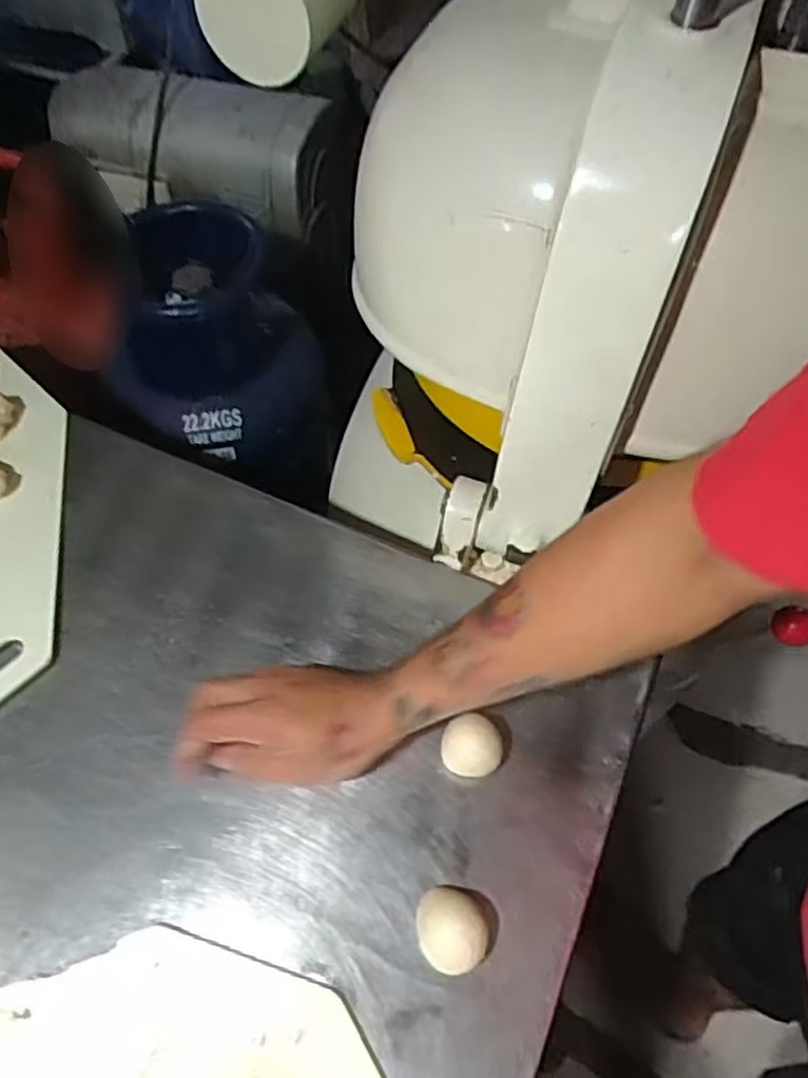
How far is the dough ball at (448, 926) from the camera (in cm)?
46.2
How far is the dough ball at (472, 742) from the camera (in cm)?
52.3
